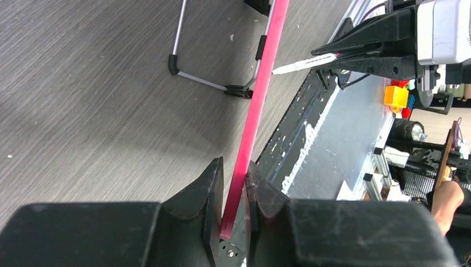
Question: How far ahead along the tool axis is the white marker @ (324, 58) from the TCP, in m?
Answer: 0.163 m

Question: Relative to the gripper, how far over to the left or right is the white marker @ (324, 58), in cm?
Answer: 10.6 cm to the right

